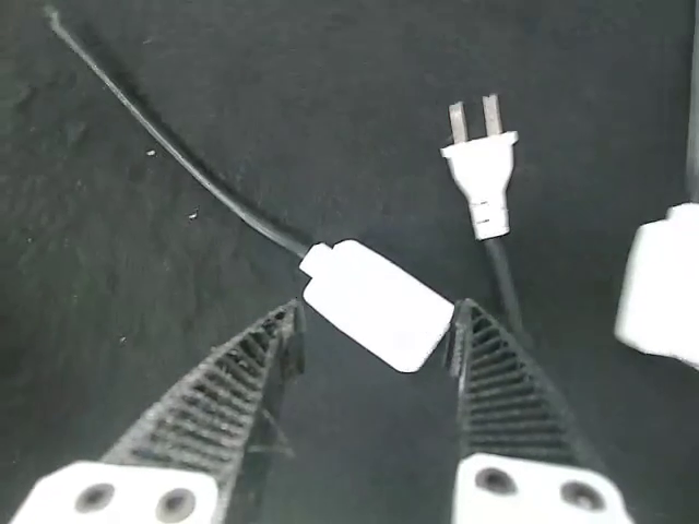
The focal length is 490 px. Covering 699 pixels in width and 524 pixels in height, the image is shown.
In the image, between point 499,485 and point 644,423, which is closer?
point 499,485

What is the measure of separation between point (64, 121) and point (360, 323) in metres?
0.142

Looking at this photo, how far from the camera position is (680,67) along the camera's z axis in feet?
0.631

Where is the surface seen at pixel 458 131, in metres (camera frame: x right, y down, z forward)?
(0.045, -0.048, 0.194)

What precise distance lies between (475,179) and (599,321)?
7.6 centimetres

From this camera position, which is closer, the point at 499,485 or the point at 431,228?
the point at 499,485

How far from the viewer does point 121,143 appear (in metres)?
0.198

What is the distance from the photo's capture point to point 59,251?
20.1cm

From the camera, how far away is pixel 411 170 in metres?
0.197

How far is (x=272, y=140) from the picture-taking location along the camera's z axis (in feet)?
0.646

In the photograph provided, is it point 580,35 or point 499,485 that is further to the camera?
point 580,35

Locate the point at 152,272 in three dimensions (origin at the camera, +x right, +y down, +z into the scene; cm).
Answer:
(-7.7, 0.7, 20.1)

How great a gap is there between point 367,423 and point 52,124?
17.4cm

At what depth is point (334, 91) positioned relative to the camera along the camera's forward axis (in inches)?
7.69

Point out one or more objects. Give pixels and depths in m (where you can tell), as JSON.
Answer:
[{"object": "loose white two-prong plug", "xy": [481, 176], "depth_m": 0.191}, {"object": "thin black cord", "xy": [165, 143]}, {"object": "white outlet socket", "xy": [377, 305], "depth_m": 0.183}]

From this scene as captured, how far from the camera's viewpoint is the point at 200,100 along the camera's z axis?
19.6 centimetres

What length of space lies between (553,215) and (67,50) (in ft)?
0.665

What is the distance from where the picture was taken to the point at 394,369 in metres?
0.202
